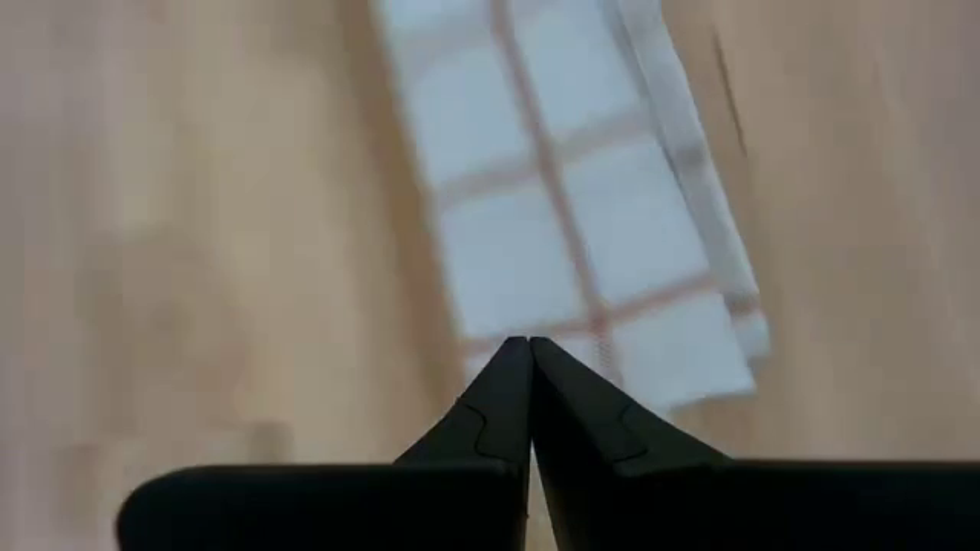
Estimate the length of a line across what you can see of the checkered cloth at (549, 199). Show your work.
Physical span ≈ 11.7 cm
Endpoints: (434, 228), (710, 159)
Apparent span = √((710 − 434)² + (228 − 159)²) = 284 px
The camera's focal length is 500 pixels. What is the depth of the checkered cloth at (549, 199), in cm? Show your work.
Distance from the camera = focal length × physical span / apparent span = 500 × 11.7 / 284 = 20.6 cm
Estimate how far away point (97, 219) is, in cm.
26.5
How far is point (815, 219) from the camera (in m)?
0.187
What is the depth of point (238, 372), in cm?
23.7
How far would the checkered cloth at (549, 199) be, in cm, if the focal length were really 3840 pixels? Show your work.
Distance from the camera = focal length × physical span / apparent span = 3840 × 11.7 / 284 = 158.2 cm
